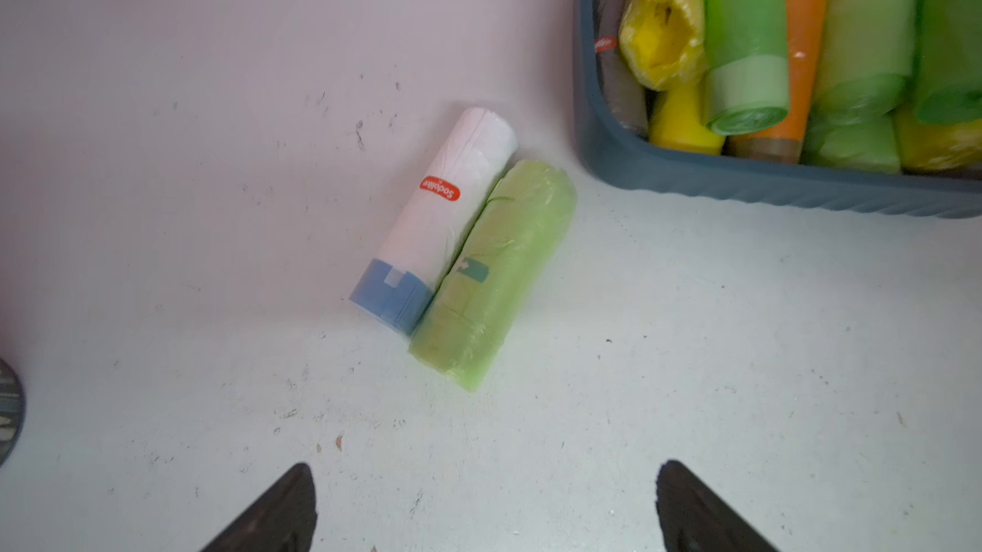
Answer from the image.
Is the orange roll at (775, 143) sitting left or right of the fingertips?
Right
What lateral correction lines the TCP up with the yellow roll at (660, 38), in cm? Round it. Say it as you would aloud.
Right by eleven centimetres
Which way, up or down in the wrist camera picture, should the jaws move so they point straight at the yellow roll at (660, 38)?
Up
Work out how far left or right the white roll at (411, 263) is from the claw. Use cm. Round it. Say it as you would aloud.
Left by four centimetres
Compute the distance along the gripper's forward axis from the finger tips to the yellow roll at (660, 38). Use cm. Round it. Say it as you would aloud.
Twenty-one centimetres
